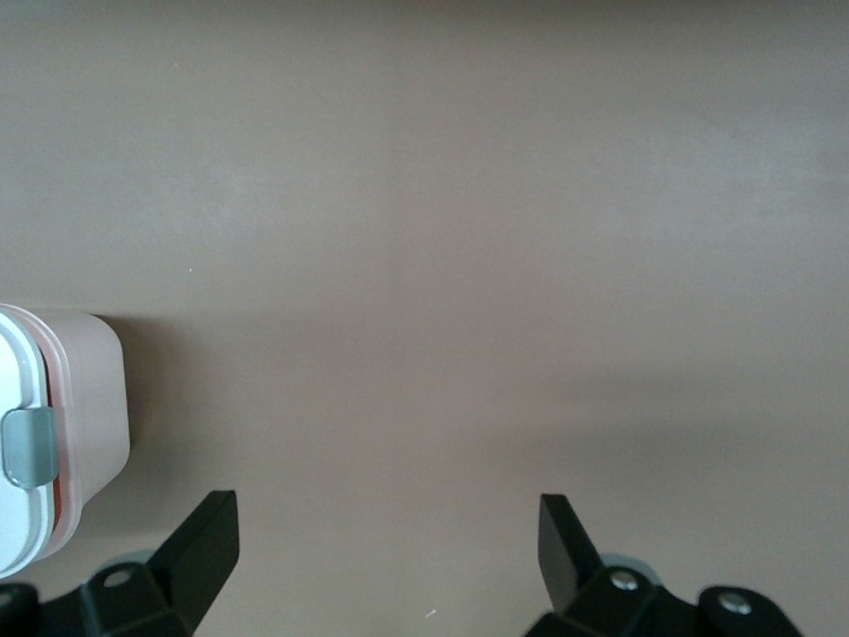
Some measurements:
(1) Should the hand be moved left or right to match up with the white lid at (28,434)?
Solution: left
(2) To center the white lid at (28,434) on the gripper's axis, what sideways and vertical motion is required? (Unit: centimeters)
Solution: left by 31.5 cm, down by 6.3 cm
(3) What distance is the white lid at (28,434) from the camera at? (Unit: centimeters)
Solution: approx. 41.8 cm
